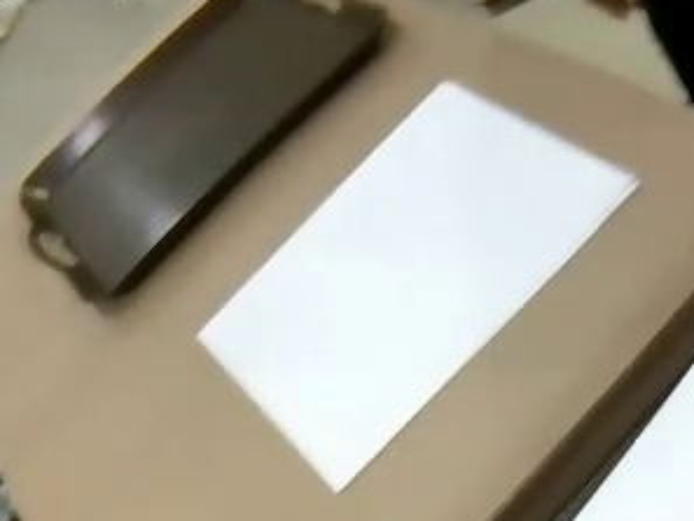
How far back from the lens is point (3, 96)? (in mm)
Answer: 3630 mm
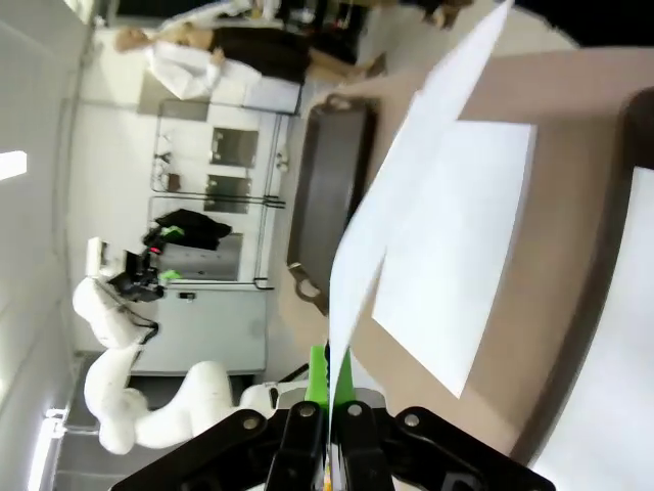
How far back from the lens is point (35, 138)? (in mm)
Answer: 2551 mm
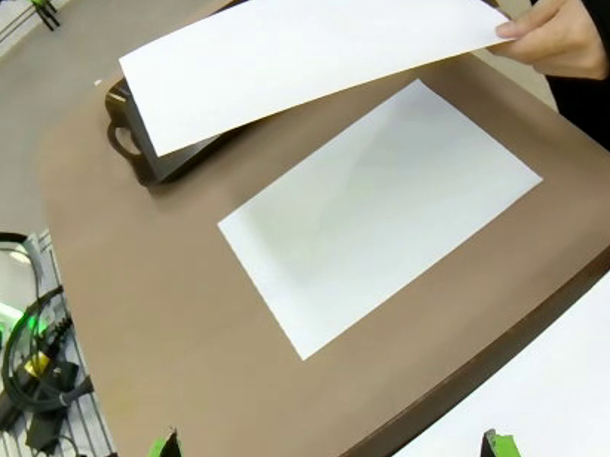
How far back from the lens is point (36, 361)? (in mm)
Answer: 787 mm
